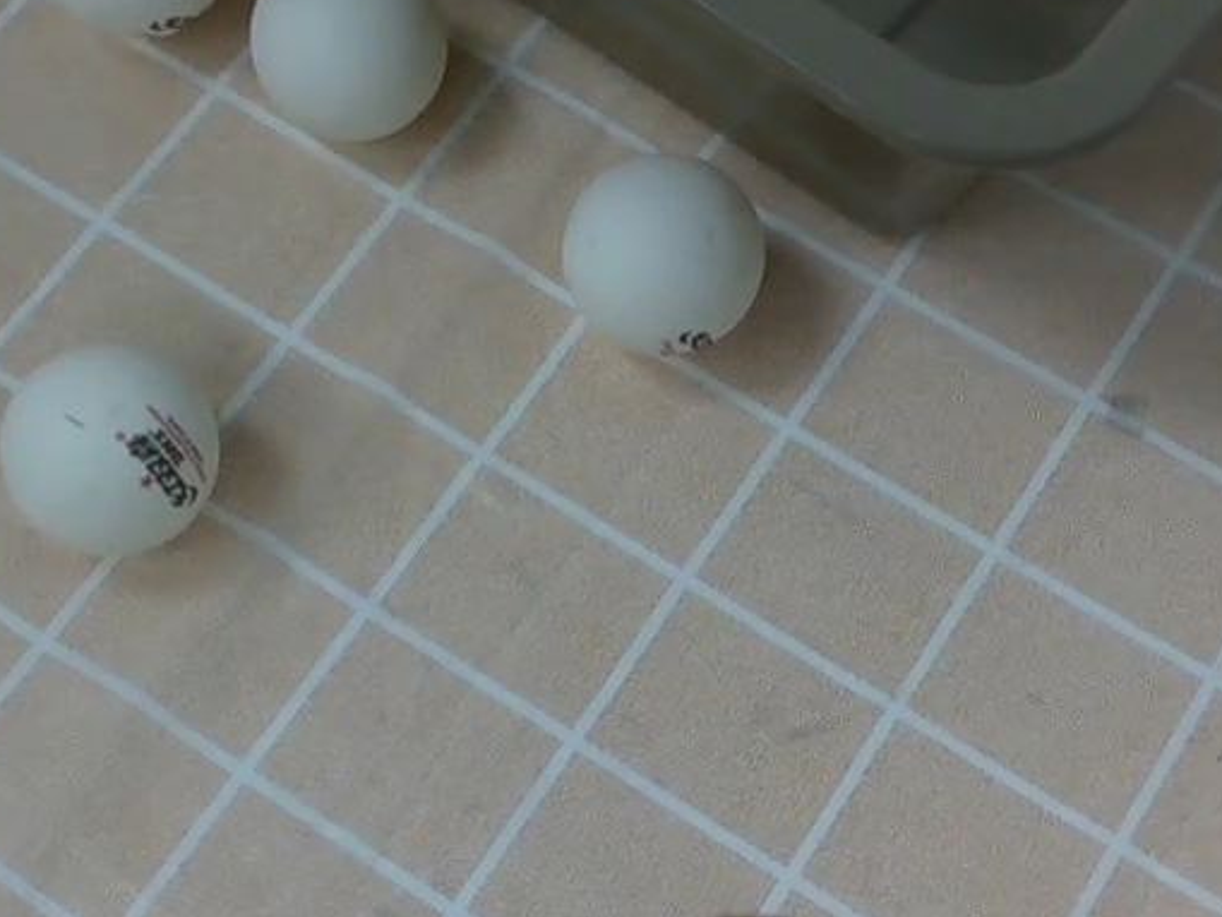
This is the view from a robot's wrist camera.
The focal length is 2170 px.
In the real world, how wide is the ball at (114, 447)? (in cm)
Answer:
3.9
distance from camera to the ball at (114, 447)? (in cm)
Answer:
39.0
